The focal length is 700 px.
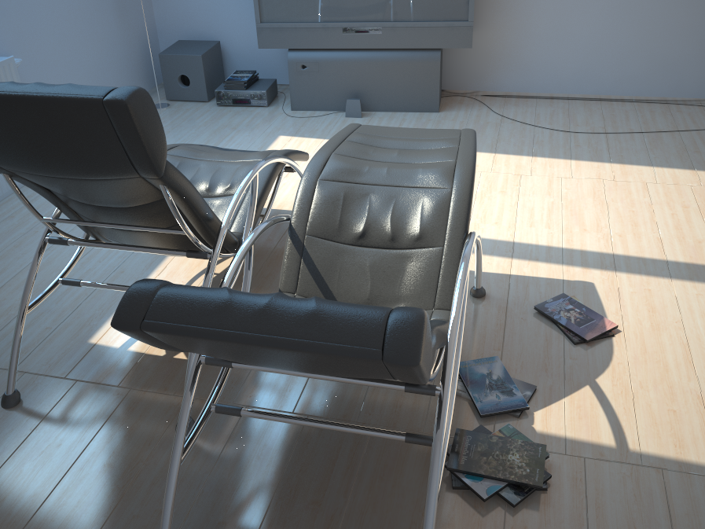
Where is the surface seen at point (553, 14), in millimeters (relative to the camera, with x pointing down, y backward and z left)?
(-1943, -5414, -1564)

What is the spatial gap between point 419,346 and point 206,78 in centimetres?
497

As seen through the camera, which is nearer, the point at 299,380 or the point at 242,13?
the point at 299,380

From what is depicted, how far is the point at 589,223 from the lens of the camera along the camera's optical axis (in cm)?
387

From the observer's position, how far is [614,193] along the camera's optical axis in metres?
4.17

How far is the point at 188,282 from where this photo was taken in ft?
11.5

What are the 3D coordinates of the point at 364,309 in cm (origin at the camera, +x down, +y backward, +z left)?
(10, -158, -3)

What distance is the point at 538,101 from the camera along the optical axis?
18.6ft

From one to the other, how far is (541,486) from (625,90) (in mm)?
4238

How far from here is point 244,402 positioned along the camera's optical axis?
2.73 meters

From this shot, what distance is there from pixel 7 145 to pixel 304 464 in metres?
1.47

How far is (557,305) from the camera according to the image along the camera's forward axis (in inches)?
124

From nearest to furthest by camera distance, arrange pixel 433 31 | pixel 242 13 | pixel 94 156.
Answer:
pixel 94 156 → pixel 433 31 → pixel 242 13

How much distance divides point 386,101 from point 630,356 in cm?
330

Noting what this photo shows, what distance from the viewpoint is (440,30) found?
526cm

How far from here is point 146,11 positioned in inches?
240

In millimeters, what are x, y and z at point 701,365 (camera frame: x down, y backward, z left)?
(406, -2807, -1397)

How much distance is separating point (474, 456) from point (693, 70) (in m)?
4.31

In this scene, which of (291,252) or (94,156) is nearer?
(94,156)

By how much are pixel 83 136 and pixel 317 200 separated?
962 mm

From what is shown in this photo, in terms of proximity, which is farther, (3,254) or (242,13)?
(242,13)

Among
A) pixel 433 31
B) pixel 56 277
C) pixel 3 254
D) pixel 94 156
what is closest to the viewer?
pixel 94 156

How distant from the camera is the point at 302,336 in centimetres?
154
